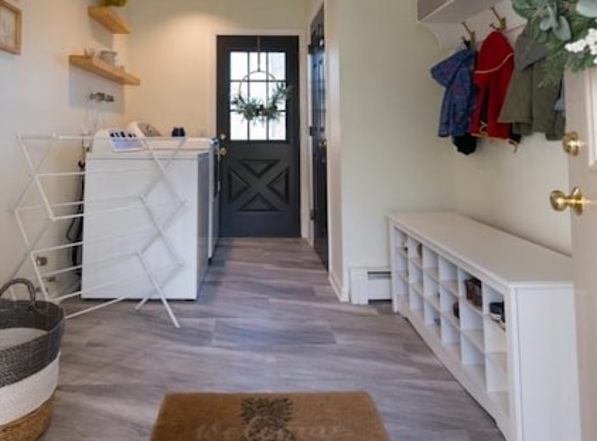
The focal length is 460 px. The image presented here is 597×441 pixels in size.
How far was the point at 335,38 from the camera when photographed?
10.2 ft

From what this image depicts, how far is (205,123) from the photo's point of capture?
4.72 meters

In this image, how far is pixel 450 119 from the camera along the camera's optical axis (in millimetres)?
2587

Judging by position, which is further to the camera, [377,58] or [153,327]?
[377,58]

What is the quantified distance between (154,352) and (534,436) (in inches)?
62.6

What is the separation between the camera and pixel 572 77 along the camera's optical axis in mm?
1108

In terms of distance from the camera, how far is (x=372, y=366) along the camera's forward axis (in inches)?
82.5

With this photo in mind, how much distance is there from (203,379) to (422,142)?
205 cm

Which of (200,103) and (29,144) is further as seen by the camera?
(200,103)

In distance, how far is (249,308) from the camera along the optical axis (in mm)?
2821

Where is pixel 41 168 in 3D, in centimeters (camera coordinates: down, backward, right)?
(-31, -260, -153)

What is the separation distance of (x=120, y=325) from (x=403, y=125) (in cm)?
214

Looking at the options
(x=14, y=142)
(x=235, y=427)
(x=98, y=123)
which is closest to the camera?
(x=235, y=427)

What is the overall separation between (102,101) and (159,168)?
1325mm

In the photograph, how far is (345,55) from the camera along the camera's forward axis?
2988mm

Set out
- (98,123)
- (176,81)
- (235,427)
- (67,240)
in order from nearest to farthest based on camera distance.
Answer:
(235,427) → (67,240) → (98,123) → (176,81)

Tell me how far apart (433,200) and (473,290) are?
1253mm

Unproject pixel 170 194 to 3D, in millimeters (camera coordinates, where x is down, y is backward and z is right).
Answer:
(-166, -2843, -817)

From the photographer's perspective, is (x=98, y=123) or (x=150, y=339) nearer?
(x=150, y=339)

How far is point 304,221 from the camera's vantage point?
494cm

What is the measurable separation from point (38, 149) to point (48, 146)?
0.28 feet

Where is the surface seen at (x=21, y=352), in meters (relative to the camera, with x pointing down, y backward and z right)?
(0.41, -1.36, -0.87)

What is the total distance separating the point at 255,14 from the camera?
4.69 metres
